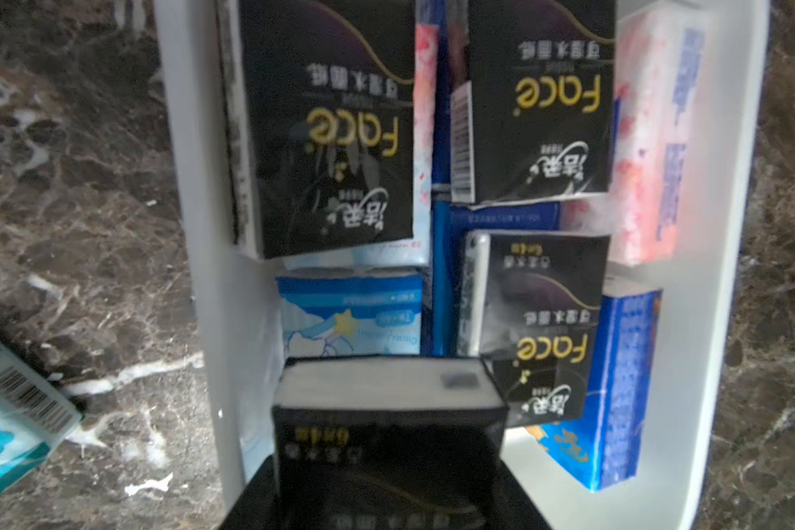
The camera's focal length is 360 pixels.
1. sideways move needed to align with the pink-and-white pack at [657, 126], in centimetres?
Just about 9 cm to the right.
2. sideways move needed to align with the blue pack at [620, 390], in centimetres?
Just about 8 cm to the right.
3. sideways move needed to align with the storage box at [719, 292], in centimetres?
Just about 11 cm to the right.
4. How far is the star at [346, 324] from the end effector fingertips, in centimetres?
I estimate 5 cm.
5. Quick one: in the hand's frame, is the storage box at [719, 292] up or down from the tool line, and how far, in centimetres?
Move the gripper 3 cm up.
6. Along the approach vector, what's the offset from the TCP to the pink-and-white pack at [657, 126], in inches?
2 in in the pointing direction.
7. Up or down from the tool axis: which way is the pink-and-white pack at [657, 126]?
It's up in the gripper's frame.
